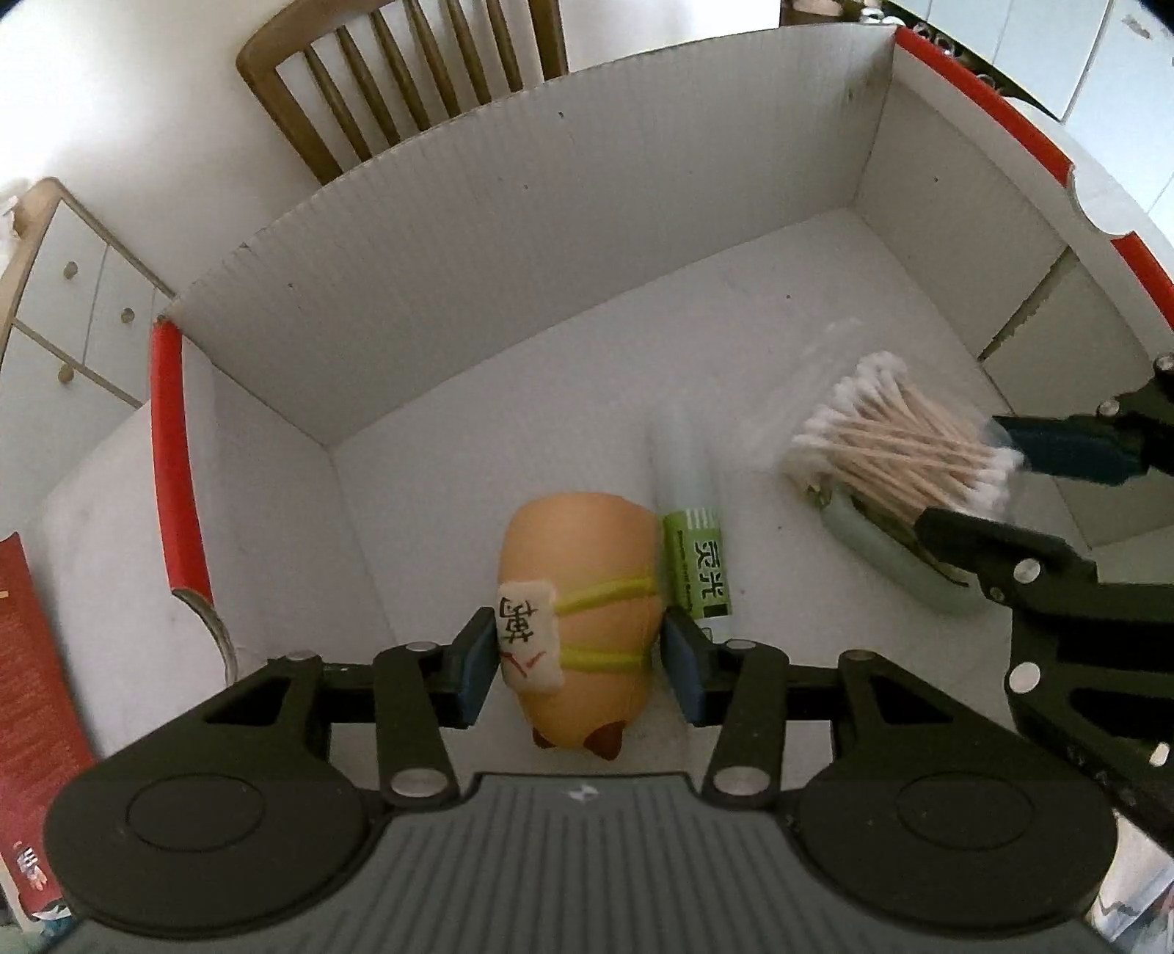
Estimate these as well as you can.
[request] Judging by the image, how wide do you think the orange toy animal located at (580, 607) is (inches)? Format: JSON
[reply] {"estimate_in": 1.6}
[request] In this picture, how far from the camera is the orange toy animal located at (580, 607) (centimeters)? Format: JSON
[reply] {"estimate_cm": 13.4}
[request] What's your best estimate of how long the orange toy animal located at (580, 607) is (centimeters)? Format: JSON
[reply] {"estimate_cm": 6.8}
